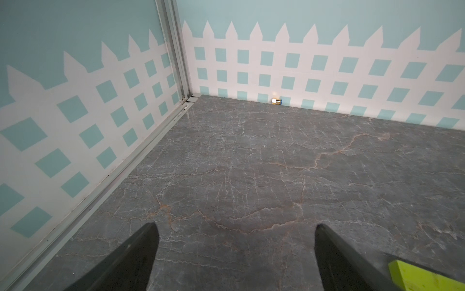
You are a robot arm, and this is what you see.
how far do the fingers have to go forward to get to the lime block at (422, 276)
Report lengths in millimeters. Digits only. 20
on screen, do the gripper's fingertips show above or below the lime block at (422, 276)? above
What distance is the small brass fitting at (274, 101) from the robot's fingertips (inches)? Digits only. 15.5
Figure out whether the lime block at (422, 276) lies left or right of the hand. right
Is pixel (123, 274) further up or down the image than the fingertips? down
